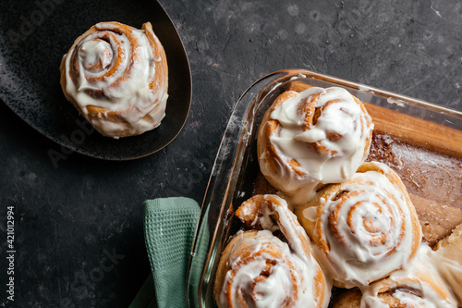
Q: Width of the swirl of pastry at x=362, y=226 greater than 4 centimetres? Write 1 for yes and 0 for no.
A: 1
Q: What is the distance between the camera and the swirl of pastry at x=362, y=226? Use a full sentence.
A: The distance between the lens and the swirl of pastry at x=362, y=226 is 44.6 centimetres.
